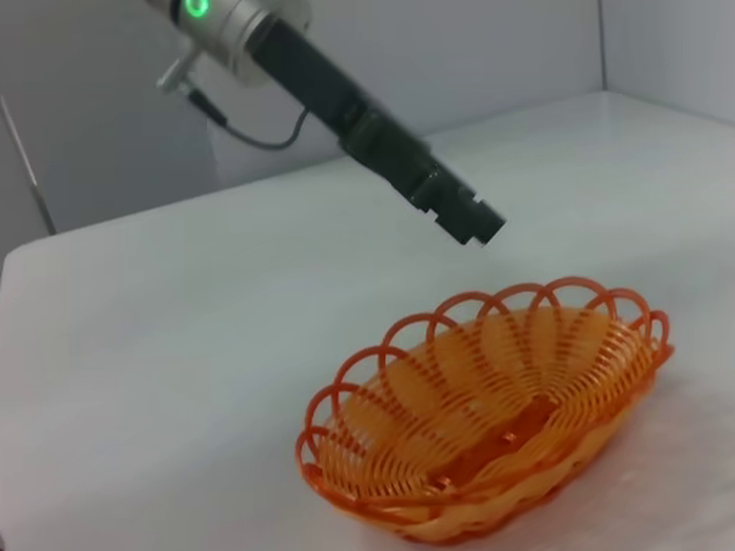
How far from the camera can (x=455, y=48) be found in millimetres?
816

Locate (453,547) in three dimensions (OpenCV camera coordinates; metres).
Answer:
(0.031, 0.099, 0.315)

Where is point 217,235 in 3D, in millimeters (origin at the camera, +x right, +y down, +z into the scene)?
(-115, -31, 680)

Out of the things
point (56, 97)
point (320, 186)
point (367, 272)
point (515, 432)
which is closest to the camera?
point (515, 432)

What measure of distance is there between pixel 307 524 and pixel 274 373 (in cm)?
13.0

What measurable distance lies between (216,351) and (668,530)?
278mm

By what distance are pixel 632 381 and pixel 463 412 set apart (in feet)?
0.24

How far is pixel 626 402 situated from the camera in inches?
12.44

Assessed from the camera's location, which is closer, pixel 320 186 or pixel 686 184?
pixel 686 184

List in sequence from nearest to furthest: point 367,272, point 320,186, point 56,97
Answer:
point 367,272 < point 320,186 < point 56,97

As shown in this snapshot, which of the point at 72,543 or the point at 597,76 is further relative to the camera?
the point at 597,76

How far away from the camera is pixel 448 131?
32.62 inches

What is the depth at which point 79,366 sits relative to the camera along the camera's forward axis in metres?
0.52

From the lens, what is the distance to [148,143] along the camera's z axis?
3.460ft

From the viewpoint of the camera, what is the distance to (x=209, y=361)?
489mm

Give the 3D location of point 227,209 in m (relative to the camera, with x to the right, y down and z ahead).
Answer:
(-0.117, -0.055, 0.737)

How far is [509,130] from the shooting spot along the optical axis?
78.9cm

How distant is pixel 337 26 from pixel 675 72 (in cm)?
29.5

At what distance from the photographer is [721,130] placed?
0.68m

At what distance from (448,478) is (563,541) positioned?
0.05 metres

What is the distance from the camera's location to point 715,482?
12.61 inches

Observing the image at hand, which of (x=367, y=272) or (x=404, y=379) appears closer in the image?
(x=404, y=379)
